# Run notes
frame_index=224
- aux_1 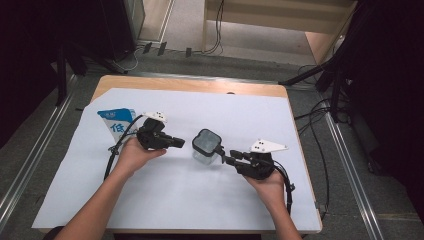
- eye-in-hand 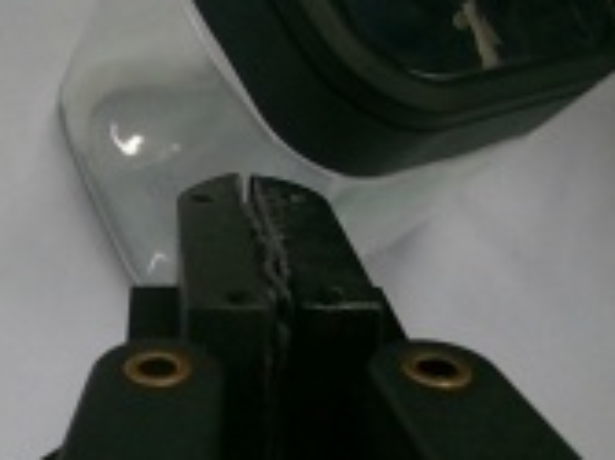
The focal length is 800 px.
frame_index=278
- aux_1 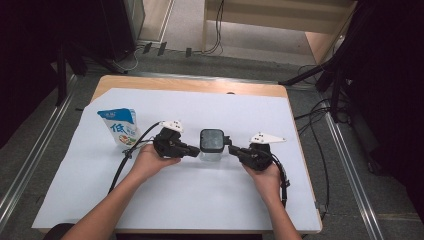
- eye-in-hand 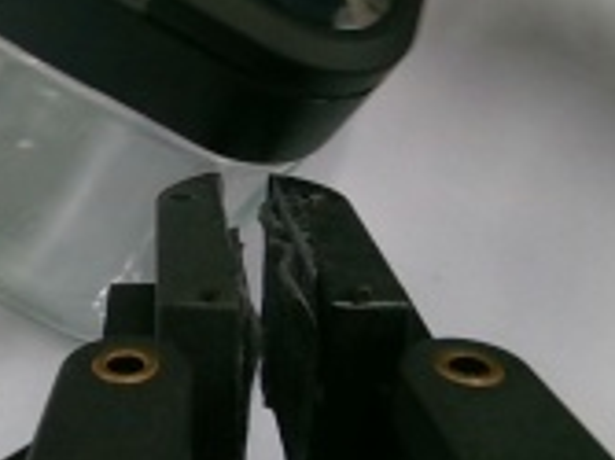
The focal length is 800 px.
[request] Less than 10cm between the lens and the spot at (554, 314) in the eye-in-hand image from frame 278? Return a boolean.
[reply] False
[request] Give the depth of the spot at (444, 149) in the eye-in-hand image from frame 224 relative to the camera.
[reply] 13.5cm.
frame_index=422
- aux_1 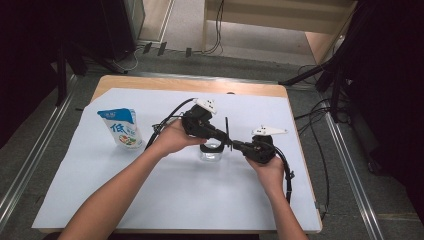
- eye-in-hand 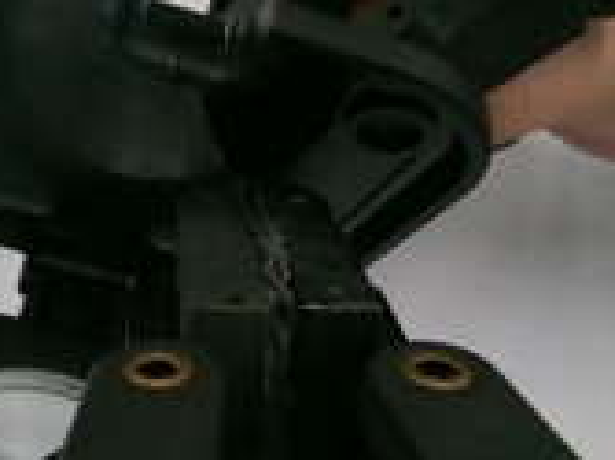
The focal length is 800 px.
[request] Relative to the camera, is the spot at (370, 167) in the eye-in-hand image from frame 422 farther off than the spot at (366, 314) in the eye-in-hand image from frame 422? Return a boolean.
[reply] True
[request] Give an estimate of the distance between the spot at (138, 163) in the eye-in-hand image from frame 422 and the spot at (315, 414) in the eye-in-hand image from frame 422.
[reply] 4.2cm.
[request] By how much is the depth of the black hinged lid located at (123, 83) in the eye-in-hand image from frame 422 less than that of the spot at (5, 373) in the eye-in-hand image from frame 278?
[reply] 4.9cm.
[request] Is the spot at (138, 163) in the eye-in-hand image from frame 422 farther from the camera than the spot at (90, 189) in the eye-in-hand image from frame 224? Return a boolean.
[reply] False
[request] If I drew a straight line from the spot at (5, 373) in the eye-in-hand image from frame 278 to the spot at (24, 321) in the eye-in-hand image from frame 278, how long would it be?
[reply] 1.1cm.
